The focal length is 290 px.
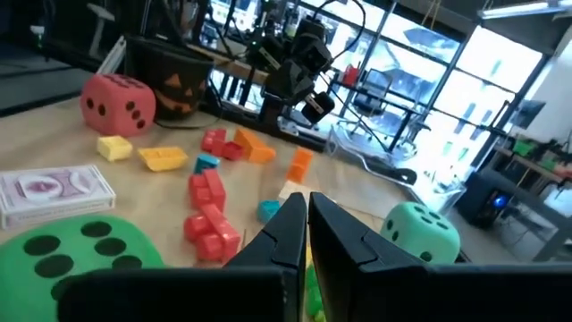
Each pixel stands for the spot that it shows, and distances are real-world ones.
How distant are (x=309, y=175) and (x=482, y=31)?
483.8 centimetres

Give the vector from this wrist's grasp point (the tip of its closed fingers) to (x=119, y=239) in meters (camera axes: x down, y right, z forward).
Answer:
(0.034, -0.119, 0.081)

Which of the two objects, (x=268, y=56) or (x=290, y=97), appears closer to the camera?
(x=290, y=97)

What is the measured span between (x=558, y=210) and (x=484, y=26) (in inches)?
102.49

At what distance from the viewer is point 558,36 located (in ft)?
12.311

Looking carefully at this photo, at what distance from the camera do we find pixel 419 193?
0.685m

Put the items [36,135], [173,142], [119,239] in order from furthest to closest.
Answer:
[173,142], [36,135], [119,239]

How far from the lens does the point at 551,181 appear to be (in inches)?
115.86

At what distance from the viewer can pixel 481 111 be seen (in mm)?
4431

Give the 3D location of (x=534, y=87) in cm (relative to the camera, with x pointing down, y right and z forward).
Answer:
(-94.2, 329.9, 379.9)

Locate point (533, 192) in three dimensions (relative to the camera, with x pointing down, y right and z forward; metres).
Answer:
(0.359, 2.630, 3.051)

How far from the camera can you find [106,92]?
1.418 ft

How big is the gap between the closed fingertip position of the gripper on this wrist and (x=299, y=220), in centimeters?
2.9

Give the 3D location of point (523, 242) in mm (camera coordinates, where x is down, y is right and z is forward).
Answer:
(851, 2420, 2923)

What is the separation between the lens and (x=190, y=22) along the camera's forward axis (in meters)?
1.893

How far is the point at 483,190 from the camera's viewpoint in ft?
10.465

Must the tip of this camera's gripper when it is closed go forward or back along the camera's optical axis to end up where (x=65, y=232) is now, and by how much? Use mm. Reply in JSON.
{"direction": "forward", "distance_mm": 71}

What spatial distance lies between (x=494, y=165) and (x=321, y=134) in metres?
3.637

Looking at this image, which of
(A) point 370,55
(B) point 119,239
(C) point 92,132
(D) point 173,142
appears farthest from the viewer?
(A) point 370,55

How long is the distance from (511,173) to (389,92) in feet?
7.145

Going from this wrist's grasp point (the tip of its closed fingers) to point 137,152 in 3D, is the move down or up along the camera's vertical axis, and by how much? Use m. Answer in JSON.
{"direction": "up", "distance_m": 0.028}

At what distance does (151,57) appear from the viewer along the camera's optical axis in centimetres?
50.9

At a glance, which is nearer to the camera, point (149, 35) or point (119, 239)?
point (119, 239)

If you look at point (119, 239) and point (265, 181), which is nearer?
point (119, 239)

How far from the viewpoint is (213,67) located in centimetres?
58.9

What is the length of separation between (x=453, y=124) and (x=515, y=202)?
1.932 meters

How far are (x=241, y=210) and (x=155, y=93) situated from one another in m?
0.295
